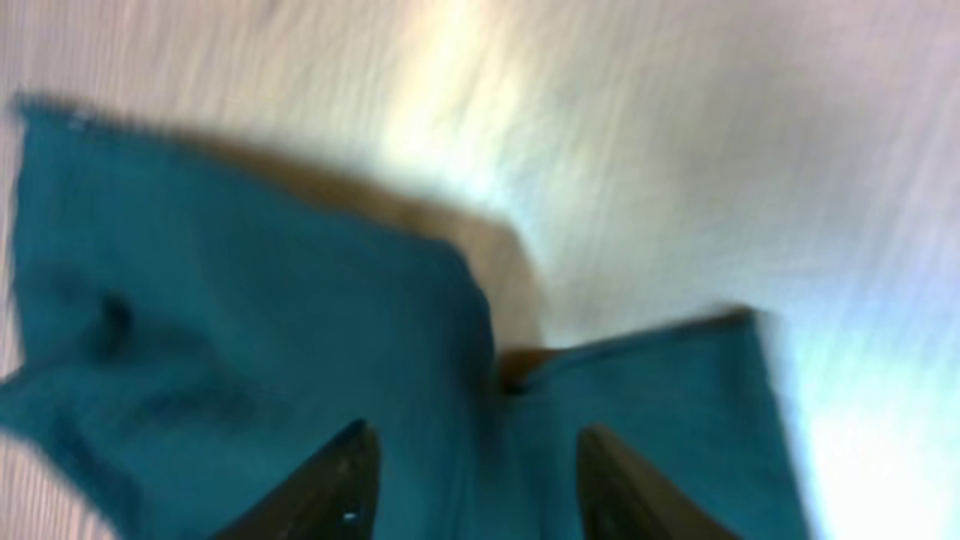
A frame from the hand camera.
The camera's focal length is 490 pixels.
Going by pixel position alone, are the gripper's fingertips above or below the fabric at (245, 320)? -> Below.
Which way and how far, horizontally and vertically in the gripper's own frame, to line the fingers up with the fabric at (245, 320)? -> Left 92 millimetres / down 28 millimetres.
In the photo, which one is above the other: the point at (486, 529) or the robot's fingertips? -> The robot's fingertips.
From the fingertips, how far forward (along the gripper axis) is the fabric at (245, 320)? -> 94 millimetres.
